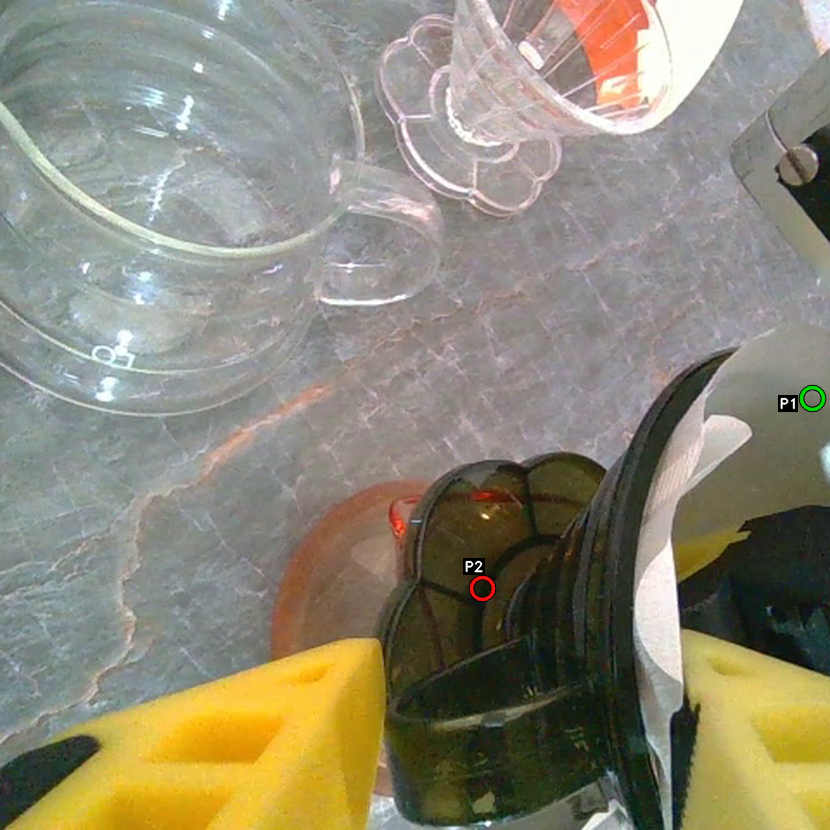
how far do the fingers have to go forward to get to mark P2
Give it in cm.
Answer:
about 5.7 cm
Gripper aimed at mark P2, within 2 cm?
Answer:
no
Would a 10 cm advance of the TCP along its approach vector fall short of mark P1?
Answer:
no
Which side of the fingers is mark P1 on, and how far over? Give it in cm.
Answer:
right by 5.5 cm
